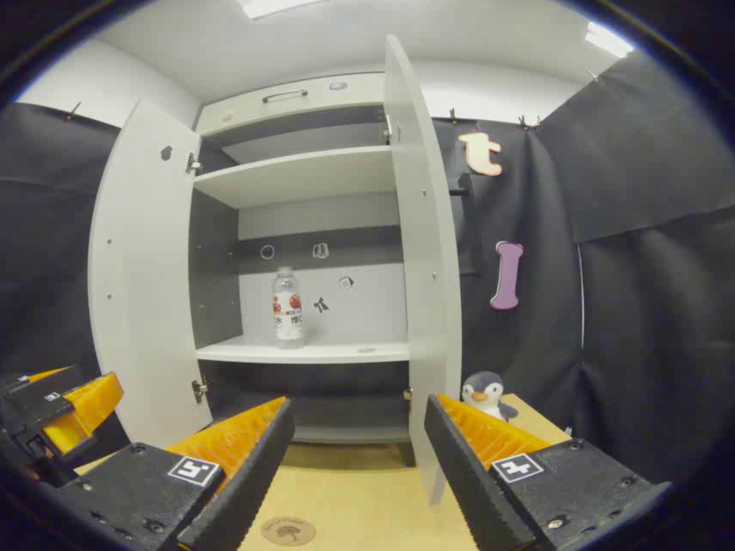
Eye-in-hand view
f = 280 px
| distance camera to the surface at x=381, y=483 | 41 cm |
| nearer of the surface at x=360, y=285 and the surface at x=176, y=262 | The surface at x=176, y=262 |
| range to the surface at x=177, y=361 | 44 cm |
| depth of the surface at x=241, y=280 | 81 cm |
| depth reading for the surface at x=380, y=299 | 80 cm |
| the surface at x=464, y=100 camera distance | 107 cm |
| measured distance the surface at x=360, y=285 to the surface at x=176, y=262 | 51 cm |
